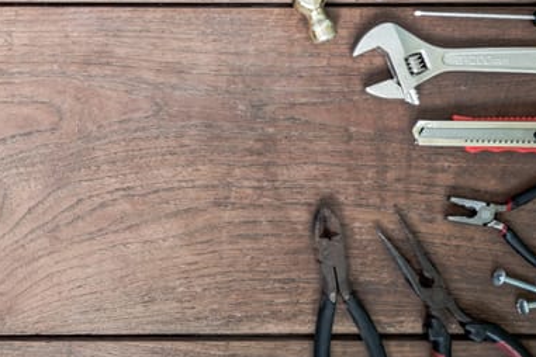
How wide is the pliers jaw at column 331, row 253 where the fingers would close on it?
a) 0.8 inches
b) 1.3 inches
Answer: a) 0.8 inches
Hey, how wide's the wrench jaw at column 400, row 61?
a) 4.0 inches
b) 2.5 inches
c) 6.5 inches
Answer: b) 2.5 inches
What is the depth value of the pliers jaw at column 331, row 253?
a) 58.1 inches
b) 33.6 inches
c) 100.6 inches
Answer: b) 33.6 inches
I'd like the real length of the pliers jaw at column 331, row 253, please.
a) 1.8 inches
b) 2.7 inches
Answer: b) 2.7 inches
